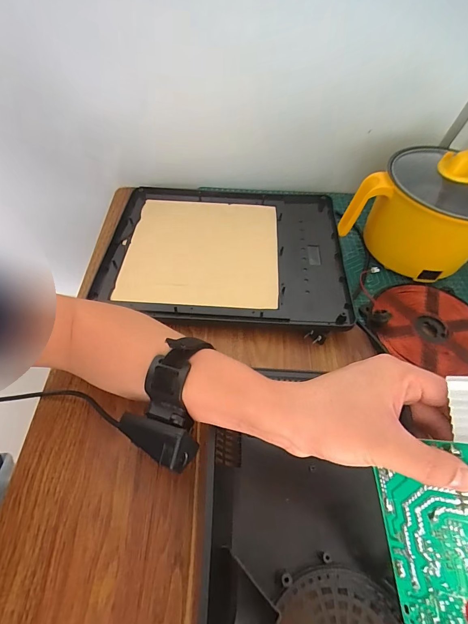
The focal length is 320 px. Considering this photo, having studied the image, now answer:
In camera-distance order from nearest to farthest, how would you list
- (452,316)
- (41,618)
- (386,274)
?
(41,618)
(452,316)
(386,274)

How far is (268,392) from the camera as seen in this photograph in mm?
241

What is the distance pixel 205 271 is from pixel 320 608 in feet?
1.243

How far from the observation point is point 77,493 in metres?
0.305

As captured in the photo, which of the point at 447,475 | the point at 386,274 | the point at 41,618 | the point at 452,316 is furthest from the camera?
the point at 386,274

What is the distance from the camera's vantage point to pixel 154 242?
0.507 meters

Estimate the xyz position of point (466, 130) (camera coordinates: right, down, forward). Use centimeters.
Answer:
(38.1, -29.7, 52.9)

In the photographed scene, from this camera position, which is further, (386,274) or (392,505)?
(386,274)

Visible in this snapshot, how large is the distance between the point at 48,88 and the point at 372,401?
22.15 inches

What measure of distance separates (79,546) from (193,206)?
483 mm

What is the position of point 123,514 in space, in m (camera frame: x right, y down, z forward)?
(-0.102, 0.186, 0.298)

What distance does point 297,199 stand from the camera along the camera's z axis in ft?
1.880

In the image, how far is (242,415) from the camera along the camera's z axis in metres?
0.246

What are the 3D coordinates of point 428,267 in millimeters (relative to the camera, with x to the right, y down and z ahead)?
(275, -64, 459)

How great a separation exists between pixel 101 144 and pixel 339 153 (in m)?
0.384

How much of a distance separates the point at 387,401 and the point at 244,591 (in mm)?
193

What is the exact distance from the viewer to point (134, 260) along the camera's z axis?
47.9 cm

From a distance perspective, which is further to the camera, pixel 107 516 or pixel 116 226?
pixel 116 226

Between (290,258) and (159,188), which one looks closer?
(290,258)

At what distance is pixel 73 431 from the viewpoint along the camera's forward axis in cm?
33.8

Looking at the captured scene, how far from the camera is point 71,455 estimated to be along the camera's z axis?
325mm

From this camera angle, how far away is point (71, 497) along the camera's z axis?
303mm

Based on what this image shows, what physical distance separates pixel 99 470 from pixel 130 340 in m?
0.140
